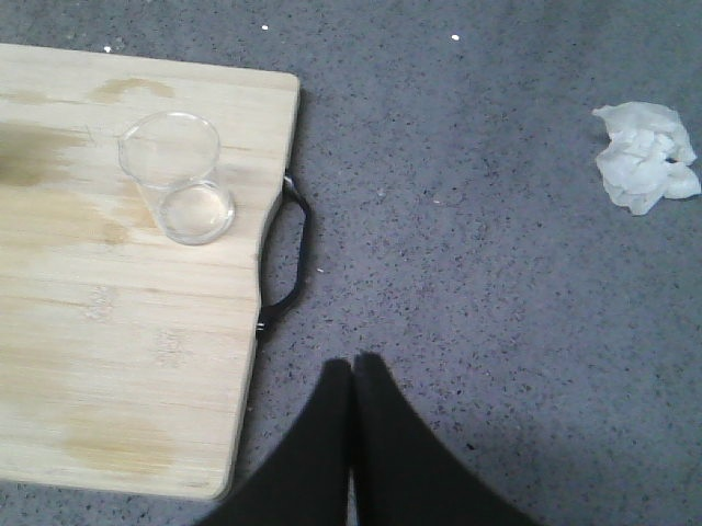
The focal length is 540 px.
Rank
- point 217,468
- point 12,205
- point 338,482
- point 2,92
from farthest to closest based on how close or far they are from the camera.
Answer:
point 2,92, point 12,205, point 217,468, point 338,482

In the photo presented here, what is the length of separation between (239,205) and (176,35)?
0.18 metres

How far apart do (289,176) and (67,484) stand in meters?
0.20

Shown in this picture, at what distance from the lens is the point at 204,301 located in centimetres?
29.4

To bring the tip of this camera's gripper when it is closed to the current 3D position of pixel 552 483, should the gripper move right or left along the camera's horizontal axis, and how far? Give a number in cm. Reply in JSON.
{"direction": "right", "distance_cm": 10.0}

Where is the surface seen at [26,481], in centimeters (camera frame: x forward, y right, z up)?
(24.8, -15.0, -10.5)

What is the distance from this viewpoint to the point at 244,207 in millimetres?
325

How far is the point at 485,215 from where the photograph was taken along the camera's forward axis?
0.35 metres

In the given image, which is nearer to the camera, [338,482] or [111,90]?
[338,482]

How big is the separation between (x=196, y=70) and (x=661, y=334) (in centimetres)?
34.5

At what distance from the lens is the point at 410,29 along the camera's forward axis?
17.28 inches

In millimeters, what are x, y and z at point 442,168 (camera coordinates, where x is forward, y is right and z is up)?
(371, 60, 58)

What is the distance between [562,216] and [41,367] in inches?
12.47

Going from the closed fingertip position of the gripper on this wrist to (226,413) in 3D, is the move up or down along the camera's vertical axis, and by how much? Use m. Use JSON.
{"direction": "down", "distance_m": 0.048}

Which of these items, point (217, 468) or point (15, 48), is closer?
point (217, 468)

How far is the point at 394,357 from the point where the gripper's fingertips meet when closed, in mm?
189

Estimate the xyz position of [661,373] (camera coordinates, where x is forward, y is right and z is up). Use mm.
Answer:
(308, 174, -69)

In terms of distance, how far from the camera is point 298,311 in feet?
1.03

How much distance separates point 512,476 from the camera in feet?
0.91

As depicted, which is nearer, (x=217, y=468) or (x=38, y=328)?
(x=217, y=468)

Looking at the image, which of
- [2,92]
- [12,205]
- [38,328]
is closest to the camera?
[38,328]

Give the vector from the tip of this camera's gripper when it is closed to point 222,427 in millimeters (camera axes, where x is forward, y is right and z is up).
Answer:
(145, -65, -54)

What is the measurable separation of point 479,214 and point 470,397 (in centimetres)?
12.1

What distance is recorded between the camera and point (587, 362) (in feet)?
1.01

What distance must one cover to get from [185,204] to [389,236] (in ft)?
0.41

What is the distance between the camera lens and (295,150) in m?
0.37

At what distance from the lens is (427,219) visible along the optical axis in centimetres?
35.0
